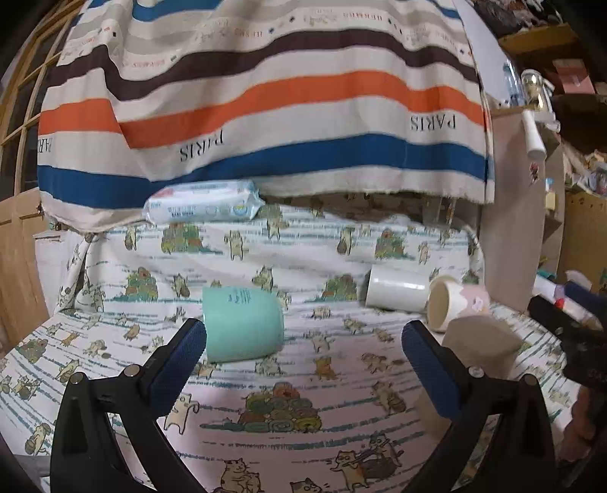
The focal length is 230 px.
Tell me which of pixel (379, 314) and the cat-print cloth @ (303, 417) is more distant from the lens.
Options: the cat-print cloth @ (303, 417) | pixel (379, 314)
pixel (379, 314)
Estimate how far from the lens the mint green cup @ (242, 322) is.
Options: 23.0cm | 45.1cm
23.0cm
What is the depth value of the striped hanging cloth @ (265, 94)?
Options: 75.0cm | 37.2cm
37.2cm
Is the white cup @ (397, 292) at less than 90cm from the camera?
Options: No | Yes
Yes
